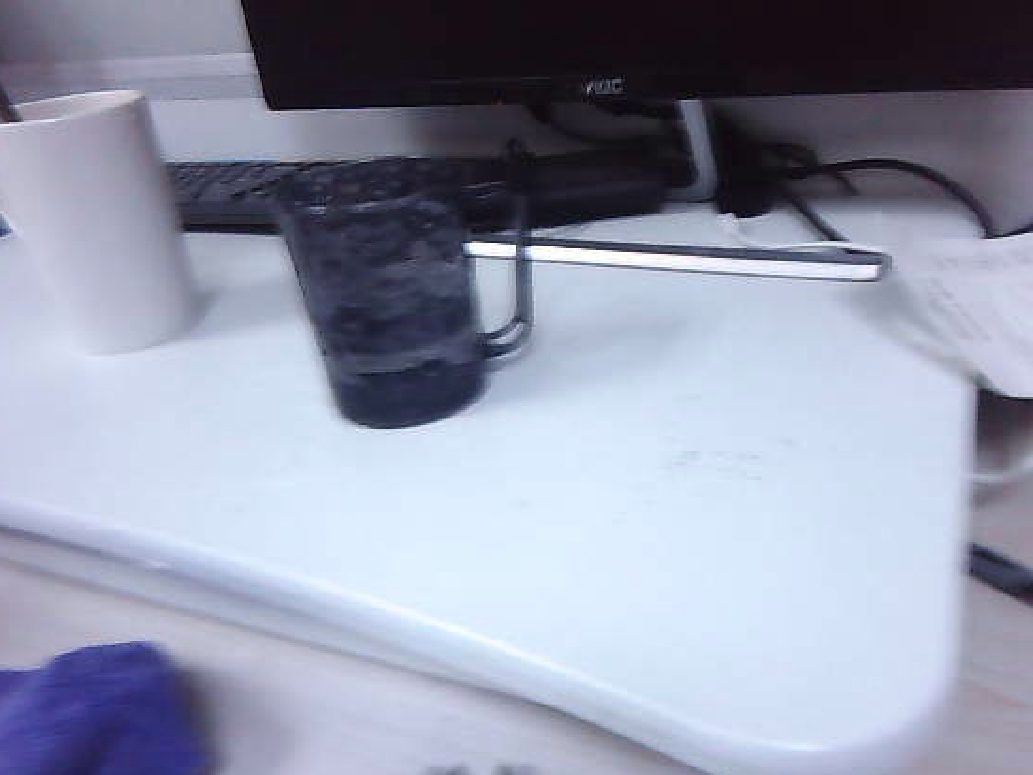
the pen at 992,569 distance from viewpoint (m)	0.335
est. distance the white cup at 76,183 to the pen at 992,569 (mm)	452
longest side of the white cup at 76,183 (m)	0.144
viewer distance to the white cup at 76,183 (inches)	16.6
